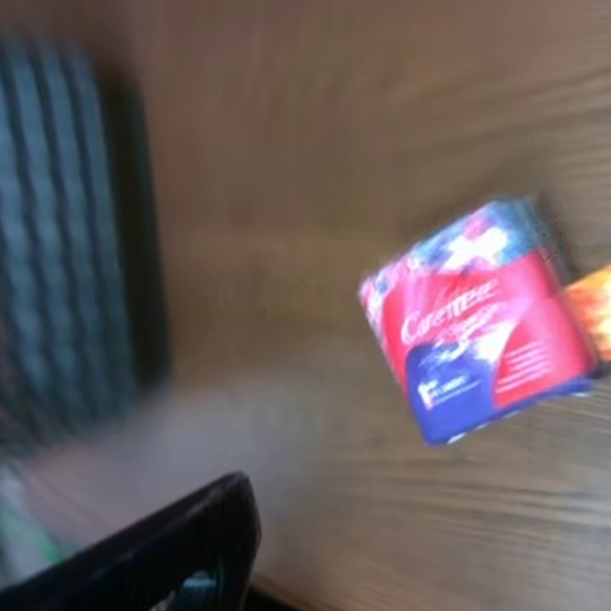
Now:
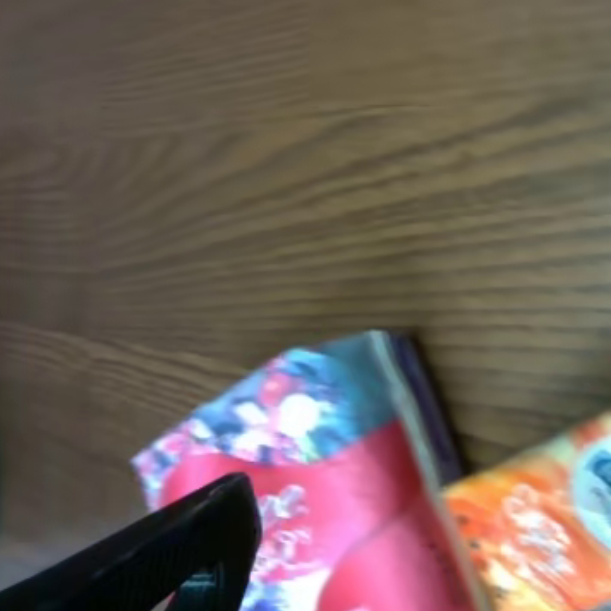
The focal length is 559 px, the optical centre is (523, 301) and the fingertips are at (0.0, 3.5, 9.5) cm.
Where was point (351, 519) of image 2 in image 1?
[523, 297]
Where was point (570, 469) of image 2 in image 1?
out of view
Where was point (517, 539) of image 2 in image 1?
out of view
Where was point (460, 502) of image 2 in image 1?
[577, 291]
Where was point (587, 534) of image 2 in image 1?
out of view
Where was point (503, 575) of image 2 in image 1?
[603, 327]
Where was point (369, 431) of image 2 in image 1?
[527, 252]
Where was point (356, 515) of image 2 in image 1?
[525, 295]
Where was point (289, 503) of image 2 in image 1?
[483, 293]
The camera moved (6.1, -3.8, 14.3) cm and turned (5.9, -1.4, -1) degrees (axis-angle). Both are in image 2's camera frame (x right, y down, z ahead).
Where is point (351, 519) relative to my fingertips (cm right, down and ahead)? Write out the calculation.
In image 1: (523, 297)
Lens distortion: small
With the camera's turn undone = (523, 297) rotated by (-5.9, 1.4, 1) degrees = (536, 355)
Disparity in x = 536 - 351 = 185 px
Pixels from centre = 536 - 523 = 13 px
Depth = (focal length · move right - pixels from centre · move ahead) / disparity = (559 · 6.1 - 13 · 14.3) / 185 = (3409.9 - 185.9) / 185 = 3224 / 185 = 17.4 cm
Right of the camera = (x - centre x) · depth / focal length = (351 - 523) · 17.4 / 559 = -5.4 cm
Down from the camera = (y - centre y) · depth / focal length = (519 - 301) · 17.4 / 559 = 6.8 cm
Offset = (right, down, depth) - fingertips = (-5.4, 6.8, 17.4) - (0.0, 3.5, 9.5) = (-5.4, 3.3, 7.9) cm
Between the fingers? no
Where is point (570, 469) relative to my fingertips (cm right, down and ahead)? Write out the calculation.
In image 1: out of view, so can't triangulate
Depth by eye ≈ 16.5 cm
Right of the camera = (x - centre x) · depth / focal length = (570 - 523) · 16.5 / 559 = 1.4 cm
Down from the camera = (y - centre y) · depth / focal length = (469 - 301) · 16.5 / 559 = 5.0 cm
Offset = (right, down, depth) - fingertips = (1.4, 5.0, 16.5) - (0.0, 3.5, 9.5) = (1.4, 1.5, 7.0) cm
Between the fingers? no
